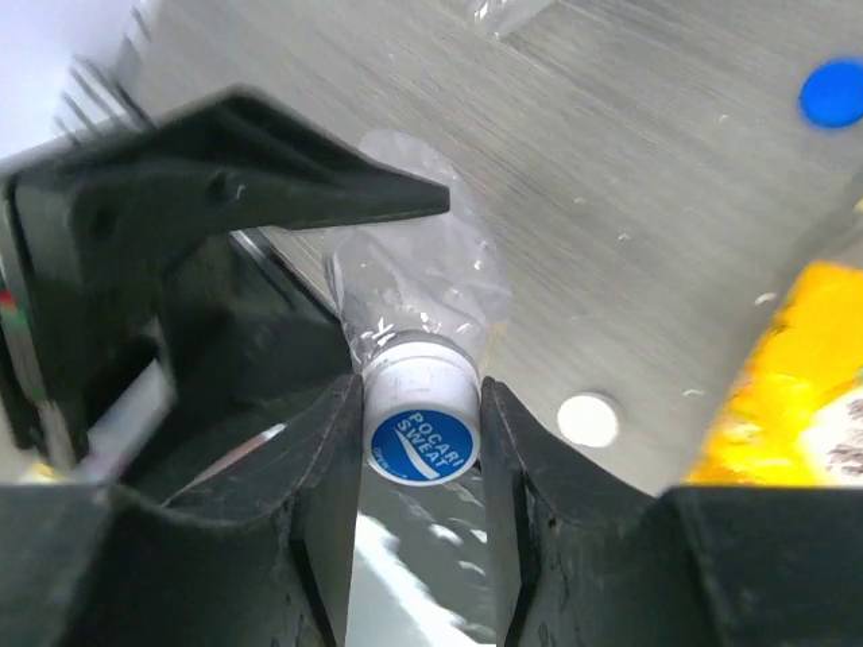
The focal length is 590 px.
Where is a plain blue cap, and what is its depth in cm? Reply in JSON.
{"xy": [838, 93], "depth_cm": 26.4}
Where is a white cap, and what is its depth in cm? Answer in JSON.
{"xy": [421, 376], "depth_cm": 13.8}
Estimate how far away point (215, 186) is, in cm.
14.6
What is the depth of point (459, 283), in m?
0.171
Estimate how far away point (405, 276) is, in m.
0.169
